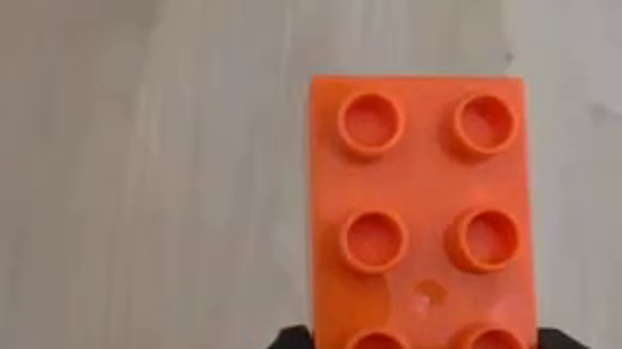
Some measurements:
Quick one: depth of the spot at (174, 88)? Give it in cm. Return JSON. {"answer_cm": 22.1}
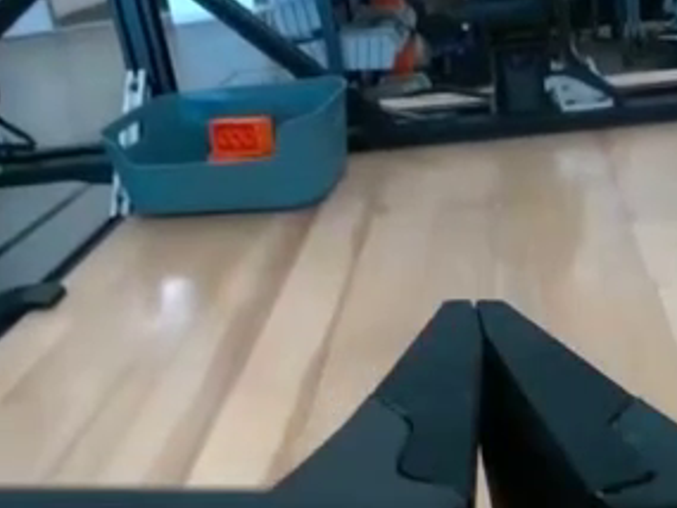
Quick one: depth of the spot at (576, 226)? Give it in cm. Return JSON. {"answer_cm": 51.2}
